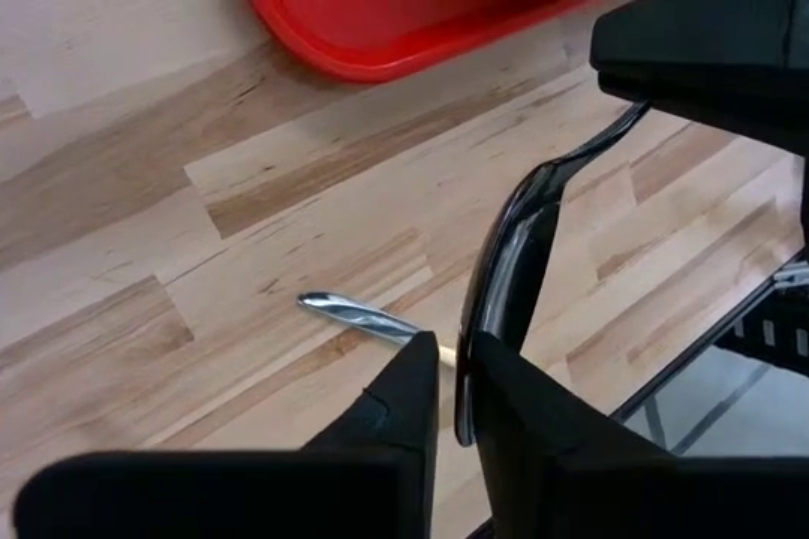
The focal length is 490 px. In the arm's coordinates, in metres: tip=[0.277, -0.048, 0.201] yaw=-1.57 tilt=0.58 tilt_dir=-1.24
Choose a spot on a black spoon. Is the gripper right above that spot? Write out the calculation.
Black spoon: at (510, 256)
Spot straight below the gripper: (248, 256)
Gap right in the image ≈ 0.015 m
Gap up in the image ≈ 0.022 m
Image right, in the arm's axes = (cos(yaw), sin(yaw)) = (cos(-1.57), sin(-1.57)) = (0.001, -1.000)
Image up, in the arm's axes = (-sin(yaw), cos(yaw)) = (1.000, 0.001)
Move = gap right × image right + gap up × image up = 0.015 × (0.001, -1.000) + 0.022 × (1.000, 0.001) = (0.022, -0.015) m
New position = tip + move = (0.277, -0.048) + (0.022, -0.015) = (0.299, -0.063) m
Distance to move = √(0.022² + (-0.015)²) = 0.027 m
Lined up (within 0.02 m)? 0.027 ≥ 0.02, so no
